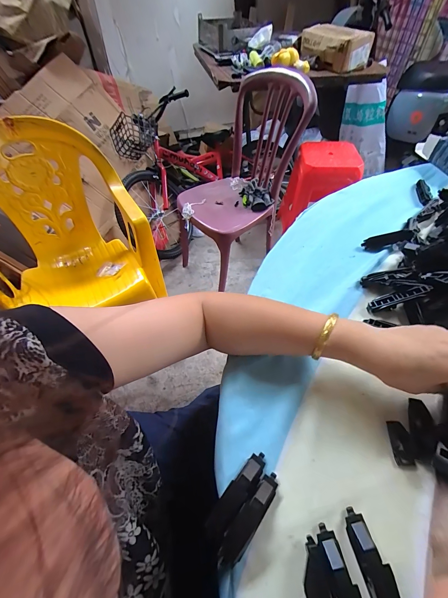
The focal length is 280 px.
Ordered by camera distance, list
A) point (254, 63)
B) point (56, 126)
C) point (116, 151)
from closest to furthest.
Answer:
point (56, 126) < point (254, 63) < point (116, 151)

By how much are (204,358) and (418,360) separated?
3.485ft

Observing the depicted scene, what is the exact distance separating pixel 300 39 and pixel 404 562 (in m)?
2.069

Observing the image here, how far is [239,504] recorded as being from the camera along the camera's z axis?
25.1 centimetres

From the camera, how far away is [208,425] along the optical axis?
388 millimetres

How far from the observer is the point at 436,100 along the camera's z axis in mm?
1743

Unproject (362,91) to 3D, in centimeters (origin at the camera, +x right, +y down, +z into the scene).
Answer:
(85.6, -128.5, 171.0)

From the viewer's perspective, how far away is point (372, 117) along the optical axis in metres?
1.833

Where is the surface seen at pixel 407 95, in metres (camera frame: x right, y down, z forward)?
(1.246, -1.384, 1.873)

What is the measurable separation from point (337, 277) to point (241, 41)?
180.0 cm

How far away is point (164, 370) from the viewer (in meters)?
1.237

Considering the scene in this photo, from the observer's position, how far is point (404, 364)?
0.261m

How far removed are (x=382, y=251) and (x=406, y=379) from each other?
0.268 m

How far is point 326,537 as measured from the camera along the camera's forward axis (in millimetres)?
242

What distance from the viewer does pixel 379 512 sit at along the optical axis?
0.848 feet

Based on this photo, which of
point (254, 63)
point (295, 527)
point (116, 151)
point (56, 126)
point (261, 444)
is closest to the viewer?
point (295, 527)

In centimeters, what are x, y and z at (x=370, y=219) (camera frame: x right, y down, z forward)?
(28.1, -15.1, 52.8)

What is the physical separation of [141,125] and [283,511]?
1.975 m

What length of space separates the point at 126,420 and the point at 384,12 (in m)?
2.652

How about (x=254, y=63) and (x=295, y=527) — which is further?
(x=254, y=63)

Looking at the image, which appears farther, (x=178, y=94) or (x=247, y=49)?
(x=178, y=94)

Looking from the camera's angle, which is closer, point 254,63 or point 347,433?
point 347,433

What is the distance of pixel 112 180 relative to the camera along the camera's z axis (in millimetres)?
1101
